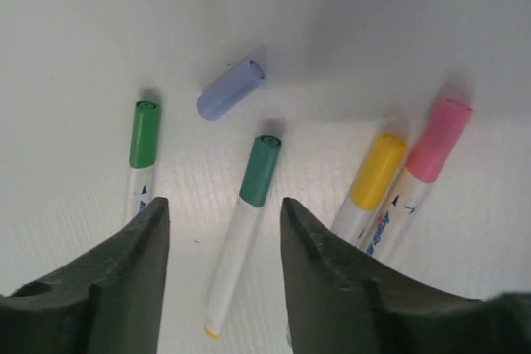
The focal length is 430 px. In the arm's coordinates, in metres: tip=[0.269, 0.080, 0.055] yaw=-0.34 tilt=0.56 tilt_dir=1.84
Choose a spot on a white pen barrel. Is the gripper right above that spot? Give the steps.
White pen barrel: pixel (246, 219)
Where the gripper would land: (256, 160)
Gap right in the picture ≈ -0.006 m
Gap up in the picture ≈ -0.035 m
Picture right, in the arm's axes = (cos(yaw), sin(yaw)) = (cos(-0.34), sin(-0.34)) = (0.943, -0.333)
Picture up, in the arm's axes = (-sin(yaw), cos(yaw)) = (0.333, 0.943)
Move = gap right · picture right + gap up · picture up = -0.006 · (0.943, -0.333) + (-0.035) · (0.333, 0.943) = (-0.017, -0.031) m
New position = tip + move = (0.269, 0.080) + (-0.017, -0.031) = (0.252, 0.049) m
Length of the move = √((-0.017)² + (-0.031)²) = 0.035 m
Lined up (within 0.02 m)? 0.035 ≥ 0.02, so no
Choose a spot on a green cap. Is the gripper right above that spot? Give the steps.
Green cap: pixel (265, 142)
Where the gripper would land: (256, 160)
Gap right in the picture ≈ 0.003 m
Gap up in the picture ≈ 0.009 m
Picture right, in the arm's axes = (cos(yaw), sin(yaw)) = (cos(-0.34), sin(-0.34)) = (0.943, -0.333)
Picture up, in the arm's axes = (-sin(yaw), cos(yaw)) = (0.333, 0.943)
Move = gap right · picture right + gap up · picture up = 0.003 · (0.943, -0.333) + 0.009 · (0.333, 0.943) = (0.006, 0.007) m
New position = tip + move = (0.269, 0.080) + (0.006, 0.007) = (0.275, 0.087) m
Length of the move = √(0.006² + 0.007²) = 0.009 m
Lined up (within 0.02 m)? 0.009 < 0.02, so yes
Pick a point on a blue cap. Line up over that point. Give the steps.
Blue cap: pixel (228, 89)
Where the gripper would land: (256, 160)
Gap right in the picture ≈ -0.013 m
Gap up in the picture ≈ 0.030 m
Picture right, in the arm's axes = (cos(yaw), sin(yaw)) = (cos(-0.34), sin(-0.34)) = (0.943, -0.333)
Picture up, in the arm's axes = (-sin(yaw), cos(yaw)) = (0.333, 0.943)
Move = gap right · picture right + gap up · picture up = -0.013 · (0.943, -0.333) + 0.030 · (0.333, 0.943) = (-0.002, 0.033) m
New position = tip + move = (0.269, 0.080) + (-0.002, 0.033) = (0.267, 0.113) m
Length of the move = √((-0.002)² + 0.033²) = 0.033 m
Lined up to begin with (within 0.02 m)? 0.033 ≥ 0.02, so no
